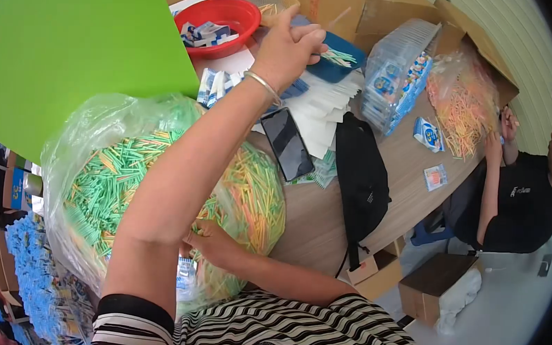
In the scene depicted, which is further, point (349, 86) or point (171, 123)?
point (349, 86)

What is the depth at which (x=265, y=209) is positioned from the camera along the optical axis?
42.5 cm

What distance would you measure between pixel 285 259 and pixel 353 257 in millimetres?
163

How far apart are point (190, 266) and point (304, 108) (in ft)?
1.40

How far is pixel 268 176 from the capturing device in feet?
1.51

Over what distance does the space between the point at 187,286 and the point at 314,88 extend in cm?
52.1

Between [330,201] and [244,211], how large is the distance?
0.675 ft

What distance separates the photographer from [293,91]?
1.512ft

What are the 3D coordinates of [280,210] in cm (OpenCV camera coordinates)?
(1.1, 8.3, 46.4)

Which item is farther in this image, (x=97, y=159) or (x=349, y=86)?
(x=349, y=86)

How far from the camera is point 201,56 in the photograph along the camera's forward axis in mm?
542

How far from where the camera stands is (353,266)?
1.529ft

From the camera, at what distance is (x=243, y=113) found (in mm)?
228

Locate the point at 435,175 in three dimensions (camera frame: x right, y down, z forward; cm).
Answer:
(49.6, 1.3, 52.2)

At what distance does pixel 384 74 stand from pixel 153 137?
57.7cm

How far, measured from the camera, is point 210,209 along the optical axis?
0.42 meters

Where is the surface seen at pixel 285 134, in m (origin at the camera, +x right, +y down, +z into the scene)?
(0.034, -0.130, 0.734)

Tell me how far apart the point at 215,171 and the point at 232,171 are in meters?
0.19

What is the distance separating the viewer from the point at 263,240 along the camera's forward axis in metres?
0.41

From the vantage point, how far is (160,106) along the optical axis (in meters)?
0.41
